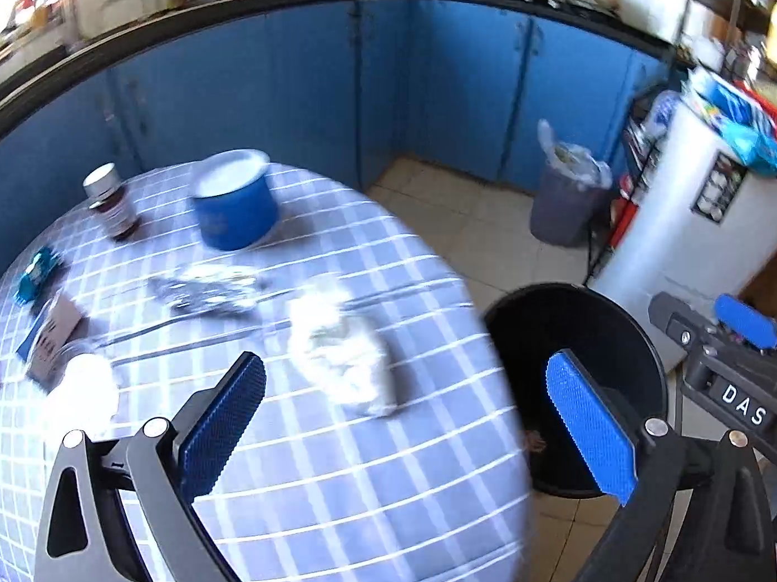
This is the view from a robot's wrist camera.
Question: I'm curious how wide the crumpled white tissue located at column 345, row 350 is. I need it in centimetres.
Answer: About 5.0cm

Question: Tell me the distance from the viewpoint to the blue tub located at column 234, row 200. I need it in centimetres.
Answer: About 23.0cm

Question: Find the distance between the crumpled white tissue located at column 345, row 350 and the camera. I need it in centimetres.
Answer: About 18.0cm

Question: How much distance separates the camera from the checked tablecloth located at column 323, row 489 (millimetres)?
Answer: About 145mm

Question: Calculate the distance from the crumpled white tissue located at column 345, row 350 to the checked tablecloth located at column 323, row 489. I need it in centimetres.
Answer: About 7.8cm

